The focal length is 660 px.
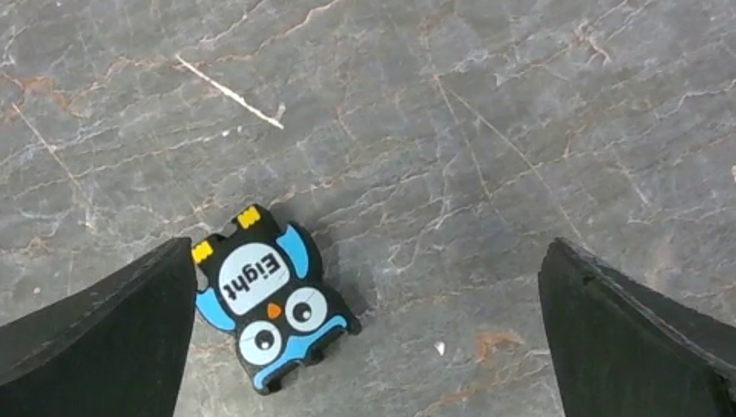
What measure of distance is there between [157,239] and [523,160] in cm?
17.0

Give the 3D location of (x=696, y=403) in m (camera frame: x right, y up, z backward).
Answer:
(0.039, -0.023, -0.078)

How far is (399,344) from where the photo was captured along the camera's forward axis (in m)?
0.282

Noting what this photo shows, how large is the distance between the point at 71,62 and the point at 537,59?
230mm

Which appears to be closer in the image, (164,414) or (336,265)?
(164,414)

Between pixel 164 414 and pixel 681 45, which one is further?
pixel 681 45

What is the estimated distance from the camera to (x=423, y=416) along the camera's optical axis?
27.5cm

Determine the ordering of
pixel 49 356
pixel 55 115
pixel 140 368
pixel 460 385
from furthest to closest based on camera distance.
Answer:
pixel 55 115 > pixel 460 385 > pixel 140 368 > pixel 49 356

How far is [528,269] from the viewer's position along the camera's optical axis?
0.918 ft

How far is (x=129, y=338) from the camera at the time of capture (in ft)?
0.360

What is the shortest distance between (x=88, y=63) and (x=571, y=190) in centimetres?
24.2

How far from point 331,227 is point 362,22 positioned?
9.9cm

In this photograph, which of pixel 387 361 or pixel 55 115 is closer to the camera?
pixel 387 361

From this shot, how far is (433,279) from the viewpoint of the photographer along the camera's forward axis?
0.934 feet

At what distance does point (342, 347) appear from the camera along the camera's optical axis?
286 mm

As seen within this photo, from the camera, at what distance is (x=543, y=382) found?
270mm

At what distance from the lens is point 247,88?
0.315 meters

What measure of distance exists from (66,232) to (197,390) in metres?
0.099

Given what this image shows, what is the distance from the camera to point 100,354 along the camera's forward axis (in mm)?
99

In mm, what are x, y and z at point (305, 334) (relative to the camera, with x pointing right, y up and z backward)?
(-25, -51, -270)

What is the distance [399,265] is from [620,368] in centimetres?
18.8

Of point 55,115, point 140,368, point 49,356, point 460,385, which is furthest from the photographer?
point 55,115

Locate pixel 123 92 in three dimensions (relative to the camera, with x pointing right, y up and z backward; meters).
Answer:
(-0.121, 0.057, -0.325)
